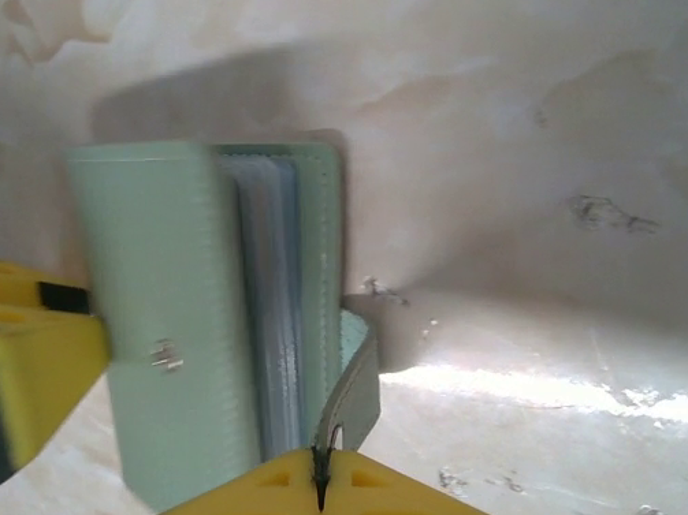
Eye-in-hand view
<question>I want to know how far point (457, 321) is from the camera.</question>
<answer>12.9 centimetres</answer>
<question>Estimate how far from the lens point (679, 305) is.</question>
<answer>10.9 centimetres</answer>
<question>Ranking point (594, 197) and point (49, 15) by distance from the camera, which comes out farther?</question>
<answer>point (49, 15)</answer>
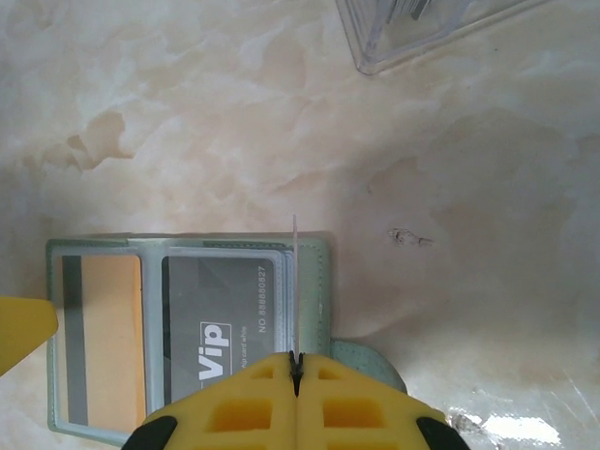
<question>I want to know how far point (522, 194) is from the camera.</question>
<answer>13.3 centimetres</answer>
<question>Estimate how far from the lens point (139, 345) is.</question>
<answer>17.5 centimetres</answer>
<question>Ranking point (215, 380) and point (589, 309) by distance from the camera, which comes out farther?</question>
<answer>point (215, 380)</answer>
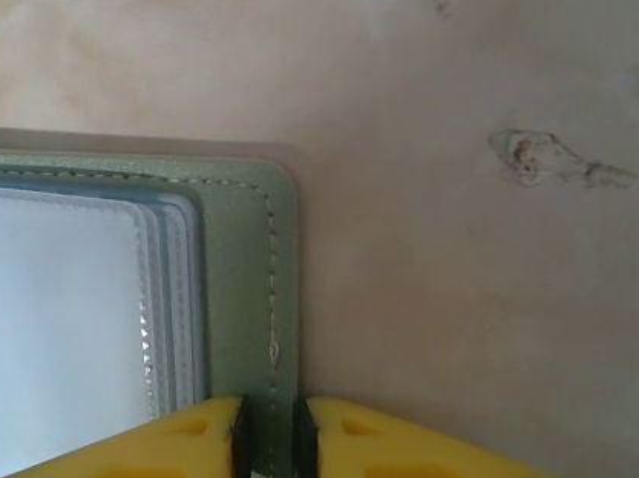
<question>I want to know how far point (535, 63) is from the camera.</question>
<answer>7.2 centimetres</answer>
<question>Estimate how far from the lens point (26, 322) is.</question>
<answer>9.8 centimetres</answer>
